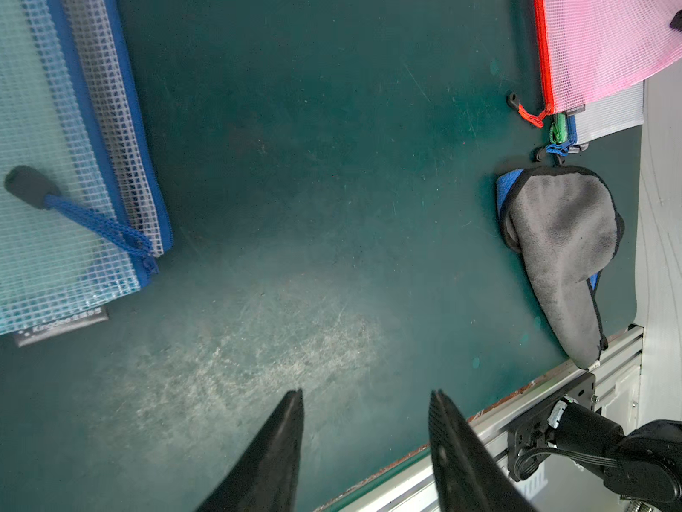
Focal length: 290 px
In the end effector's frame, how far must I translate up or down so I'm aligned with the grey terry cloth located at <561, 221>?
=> down: 26mm
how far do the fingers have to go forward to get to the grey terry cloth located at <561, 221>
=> around 230mm
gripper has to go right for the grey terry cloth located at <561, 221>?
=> yes
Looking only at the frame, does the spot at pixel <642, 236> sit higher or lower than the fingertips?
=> higher
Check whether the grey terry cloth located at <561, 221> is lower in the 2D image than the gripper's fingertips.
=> no
